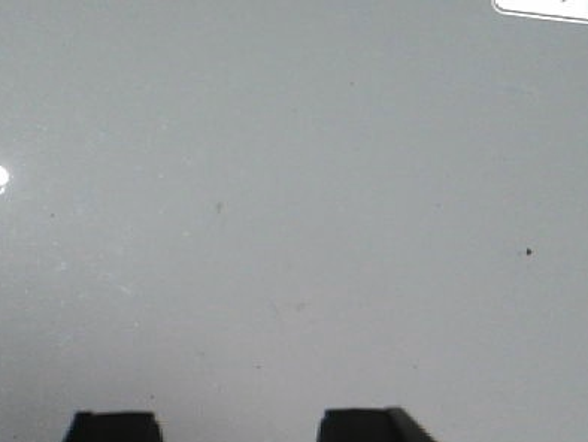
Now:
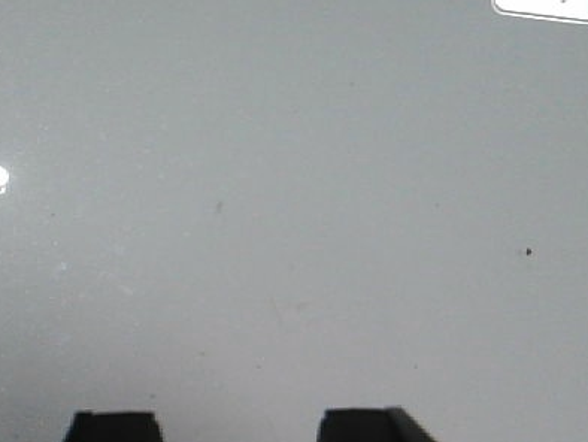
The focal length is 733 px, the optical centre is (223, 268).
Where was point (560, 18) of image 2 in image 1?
[560, 17]
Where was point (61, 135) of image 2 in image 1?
[61, 134]
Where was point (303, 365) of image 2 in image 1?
[303, 365]
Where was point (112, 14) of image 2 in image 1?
[112, 13]
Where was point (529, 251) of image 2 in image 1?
[529, 252]
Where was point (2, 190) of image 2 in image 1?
[1, 190]
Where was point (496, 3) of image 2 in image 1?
[496, 3]
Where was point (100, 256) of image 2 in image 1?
[100, 256]
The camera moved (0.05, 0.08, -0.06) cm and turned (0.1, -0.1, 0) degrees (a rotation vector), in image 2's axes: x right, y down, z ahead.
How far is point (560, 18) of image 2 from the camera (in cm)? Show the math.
Match in image 1: (560, 17)
Lens distortion: small
Without the rotation = (560, 17) rotated by (-0.1, 0.1, 0) degrees = (561, 18)
Disparity in x = 561 - 560 = 1 px, too small to triangulate
Depth by eye ~ 42.5 cm
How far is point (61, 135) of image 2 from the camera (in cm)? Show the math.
Match in image 1: (61, 134)
Lens distortion: small
Without the rotation = (61, 134) rotated by (-0.1, 0.1, 0) degrees = (62, 135)
Disparity in x = 62 - 61 = 1 px, too small to triangulate
Depth by eye ~ 36.1 cm
